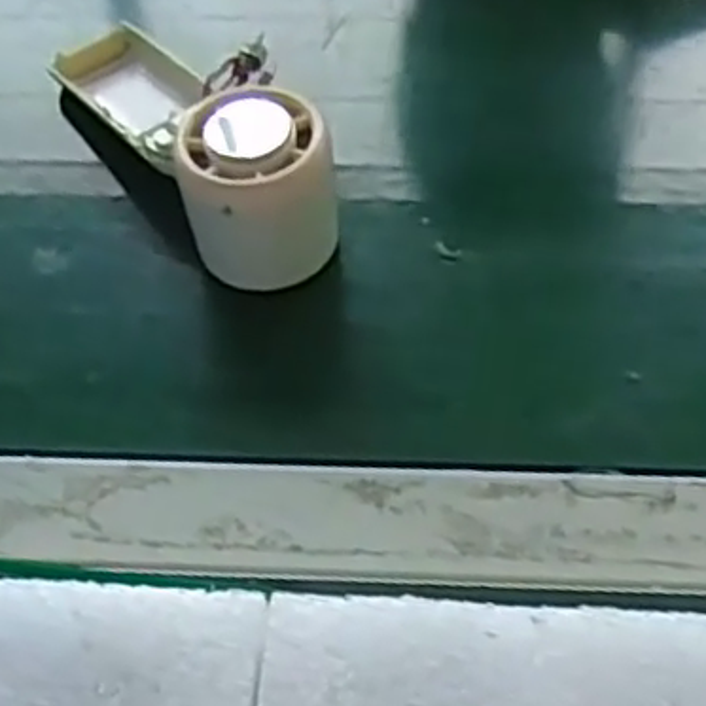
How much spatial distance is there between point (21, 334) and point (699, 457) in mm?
251

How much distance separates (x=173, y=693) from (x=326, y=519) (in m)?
0.084

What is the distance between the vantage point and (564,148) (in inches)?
44.71

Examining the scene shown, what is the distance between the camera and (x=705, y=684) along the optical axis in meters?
0.292

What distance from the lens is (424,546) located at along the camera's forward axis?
356 millimetres

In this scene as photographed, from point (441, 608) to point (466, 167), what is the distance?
914 millimetres

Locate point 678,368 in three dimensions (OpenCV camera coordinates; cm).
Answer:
(11.6, 0.6, 39.8)

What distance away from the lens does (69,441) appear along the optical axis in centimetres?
39.8

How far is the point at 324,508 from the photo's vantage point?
362 mm

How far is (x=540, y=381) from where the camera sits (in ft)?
1.324

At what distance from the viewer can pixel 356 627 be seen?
12.05 inches

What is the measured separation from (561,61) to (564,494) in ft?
2.666

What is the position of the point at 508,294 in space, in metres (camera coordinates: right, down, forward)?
(0.059, -0.022, 0.425)

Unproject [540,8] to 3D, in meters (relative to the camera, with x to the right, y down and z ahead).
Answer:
(0.179, -0.327, 1.082)

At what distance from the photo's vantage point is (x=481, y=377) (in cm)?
41.1

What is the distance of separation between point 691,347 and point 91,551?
22.1cm

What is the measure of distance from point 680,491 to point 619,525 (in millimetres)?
24

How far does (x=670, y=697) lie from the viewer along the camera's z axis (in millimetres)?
290
